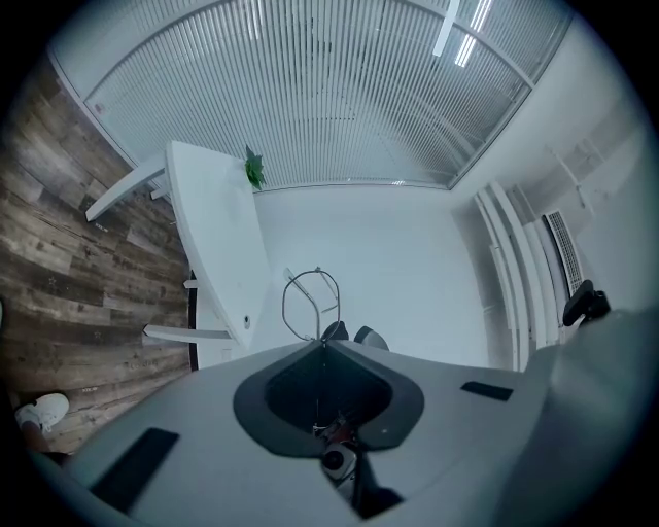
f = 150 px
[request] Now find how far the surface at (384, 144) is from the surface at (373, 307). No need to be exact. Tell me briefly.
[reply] Between the surface at (373, 307) and the surface at (384, 144), the distance is 1008 mm.
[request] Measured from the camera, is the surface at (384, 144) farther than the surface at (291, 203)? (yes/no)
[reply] no
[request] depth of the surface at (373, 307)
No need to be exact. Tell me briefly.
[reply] The surface at (373, 307) lies at roughly 987 mm from the camera.
